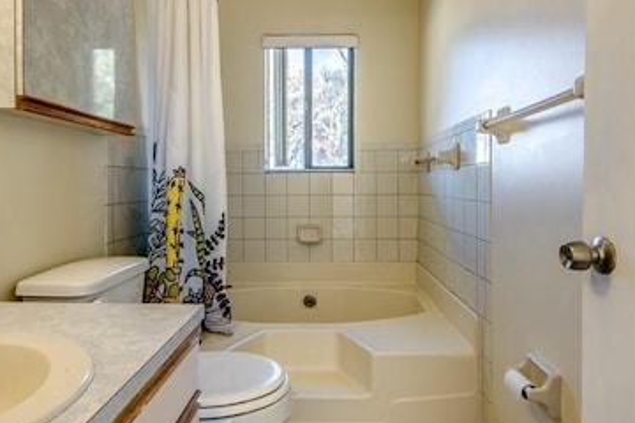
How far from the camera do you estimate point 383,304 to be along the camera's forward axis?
2783mm

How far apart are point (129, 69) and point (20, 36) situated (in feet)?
1.97

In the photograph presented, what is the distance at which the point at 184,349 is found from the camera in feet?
3.02

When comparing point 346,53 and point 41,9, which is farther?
point 346,53

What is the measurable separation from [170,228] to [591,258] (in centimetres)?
151

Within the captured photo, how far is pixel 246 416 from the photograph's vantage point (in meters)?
1.24

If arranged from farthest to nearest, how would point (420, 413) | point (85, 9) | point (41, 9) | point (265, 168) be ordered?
point (265, 168) → point (420, 413) → point (85, 9) → point (41, 9)

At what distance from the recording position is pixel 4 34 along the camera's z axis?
3.50 ft

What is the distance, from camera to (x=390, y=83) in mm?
2904

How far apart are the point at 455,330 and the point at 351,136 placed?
4.69 ft

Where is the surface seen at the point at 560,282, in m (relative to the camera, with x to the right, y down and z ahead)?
(0.63, 0.18, 1.18)

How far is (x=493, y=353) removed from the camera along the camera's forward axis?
169 cm

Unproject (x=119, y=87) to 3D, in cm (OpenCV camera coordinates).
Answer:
(-70, -44, 158)

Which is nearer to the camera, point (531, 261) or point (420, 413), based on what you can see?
point (531, 261)

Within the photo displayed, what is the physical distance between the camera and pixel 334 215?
2.93m

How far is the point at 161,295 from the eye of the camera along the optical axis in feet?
5.84

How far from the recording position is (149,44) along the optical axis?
1.99 metres

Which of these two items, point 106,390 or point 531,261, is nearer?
point 106,390

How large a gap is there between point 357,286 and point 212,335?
3.54ft

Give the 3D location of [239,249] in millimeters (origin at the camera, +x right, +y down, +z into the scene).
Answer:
(-511, 244, 2957)

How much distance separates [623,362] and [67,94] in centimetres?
139

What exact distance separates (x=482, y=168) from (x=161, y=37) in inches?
56.1

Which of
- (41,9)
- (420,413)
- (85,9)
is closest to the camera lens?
(41,9)
